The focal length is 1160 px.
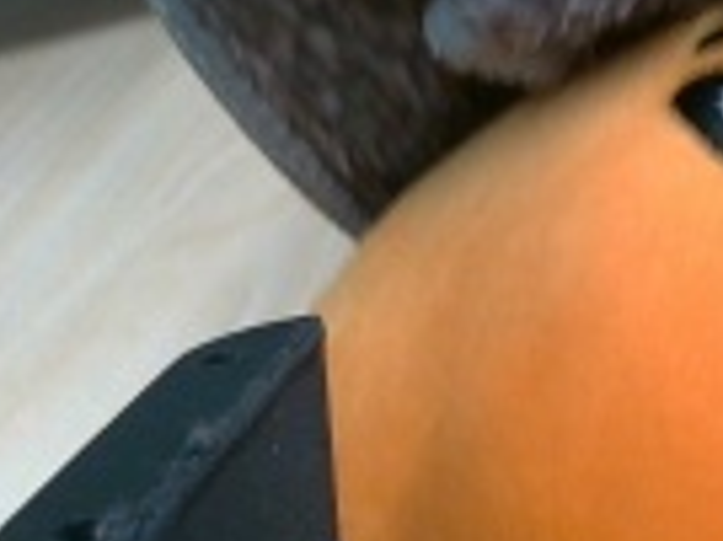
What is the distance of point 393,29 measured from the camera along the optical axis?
0.461 ft

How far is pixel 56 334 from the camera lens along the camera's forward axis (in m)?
0.24

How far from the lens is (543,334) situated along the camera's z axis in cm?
9.1

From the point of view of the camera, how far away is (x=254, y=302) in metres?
0.24

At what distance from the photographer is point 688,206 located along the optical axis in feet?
0.34

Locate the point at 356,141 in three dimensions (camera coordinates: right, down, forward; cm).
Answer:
(0.0, -1.6, 15.3)

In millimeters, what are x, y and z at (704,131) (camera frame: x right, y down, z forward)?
(34, -14, 111)

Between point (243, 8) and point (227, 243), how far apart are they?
0.12 m

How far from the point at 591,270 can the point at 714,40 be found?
0.132ft

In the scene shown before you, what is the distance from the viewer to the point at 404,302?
112 mm

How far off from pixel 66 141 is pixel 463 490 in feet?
0.68

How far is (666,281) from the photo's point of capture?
0.09 metres

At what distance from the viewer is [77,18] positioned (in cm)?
30.9

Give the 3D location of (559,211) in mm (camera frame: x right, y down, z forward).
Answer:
(17, -5, 97)

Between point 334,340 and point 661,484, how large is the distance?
49 millimetres

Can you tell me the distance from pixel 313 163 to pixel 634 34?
0.05 metres

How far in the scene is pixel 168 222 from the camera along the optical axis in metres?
0.26
